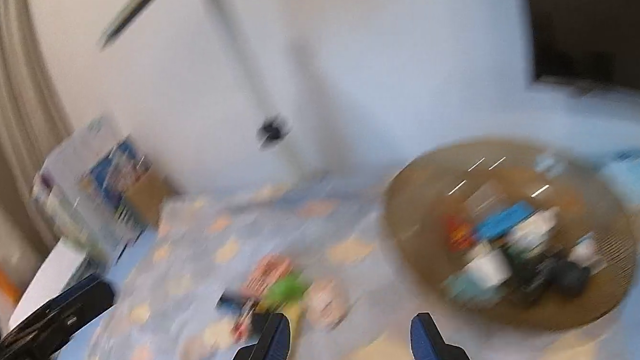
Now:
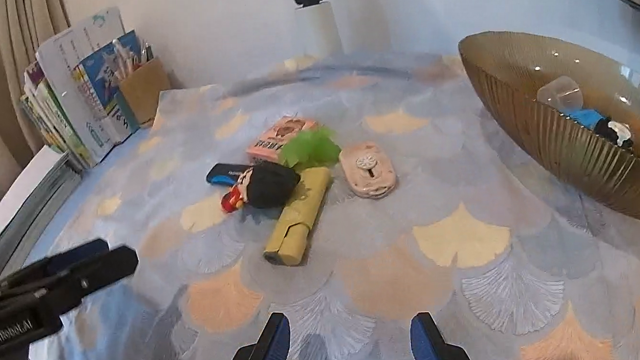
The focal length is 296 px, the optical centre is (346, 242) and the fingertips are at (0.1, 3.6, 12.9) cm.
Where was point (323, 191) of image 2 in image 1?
[297, 320]
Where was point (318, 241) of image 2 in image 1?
[297, 359]
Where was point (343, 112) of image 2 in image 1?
[309, 245]
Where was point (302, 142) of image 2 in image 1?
[280, 288]
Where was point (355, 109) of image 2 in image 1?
[318, 240]
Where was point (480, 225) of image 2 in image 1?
[400, 346]
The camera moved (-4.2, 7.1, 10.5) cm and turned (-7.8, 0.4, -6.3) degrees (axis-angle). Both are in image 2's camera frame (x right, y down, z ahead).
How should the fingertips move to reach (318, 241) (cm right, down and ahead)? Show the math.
In image 1: (297, 359)
Lens distortion: too large to triangulate
Depth ≈ 17.5 cm
Right of the camera = (x - centre x) * depth / focal length = (318 - 346) * 17.5 / 296 = -1.7 cm
Down from the camera = (y - centre y) * depth / focal length = (241 - 242) * 17.5 / 296 = -0.1 cm
Offset = (right, down, depth) - fingertips = (-1.7, -0.1, 17.5) - (0.1, 3.6, 12.9) = (-1.8, -3.7, 4.6) cm
Between the fingers? no
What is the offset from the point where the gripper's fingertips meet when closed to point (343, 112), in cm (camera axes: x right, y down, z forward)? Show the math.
In image 1: (309, 245)
Lens distortion: too large to triangulate
Depth ≈ 26.3 cm
Right of the camera ≈ -0.3 cm
Down from the camera ≈ -12.4 cm
Offset = (right, down, depth) - fingertips = (-0.3, -12.4, 26.3) - (0.1, 3.6, 12.9) = (-0.4, -16.0, 13.4) cm
Between the fingers? no
